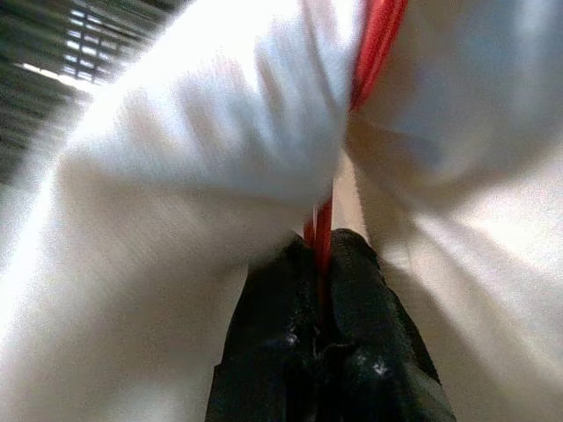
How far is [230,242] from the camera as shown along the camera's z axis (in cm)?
6.6

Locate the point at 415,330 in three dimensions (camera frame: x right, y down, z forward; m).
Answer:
(0.024, 0.022, 0.064)

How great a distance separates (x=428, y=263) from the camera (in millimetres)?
85

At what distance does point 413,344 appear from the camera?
61 mm

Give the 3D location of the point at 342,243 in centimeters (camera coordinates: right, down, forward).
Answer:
(1.3, 0.8, 7.4)

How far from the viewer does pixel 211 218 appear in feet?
0.207

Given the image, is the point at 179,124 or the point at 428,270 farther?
the point at 428,270

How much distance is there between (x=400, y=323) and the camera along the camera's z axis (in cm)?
6.2

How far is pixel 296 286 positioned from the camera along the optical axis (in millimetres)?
64

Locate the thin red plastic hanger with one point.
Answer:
(327, 230)

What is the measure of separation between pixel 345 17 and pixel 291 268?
0.144 ft

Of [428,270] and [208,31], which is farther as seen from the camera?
[428,270]

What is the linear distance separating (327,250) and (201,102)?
0.037m

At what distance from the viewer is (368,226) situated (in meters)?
0.089

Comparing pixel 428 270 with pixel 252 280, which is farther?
pixel 428 270

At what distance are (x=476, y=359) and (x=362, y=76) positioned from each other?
70 millimetres

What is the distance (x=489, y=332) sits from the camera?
0.081 m
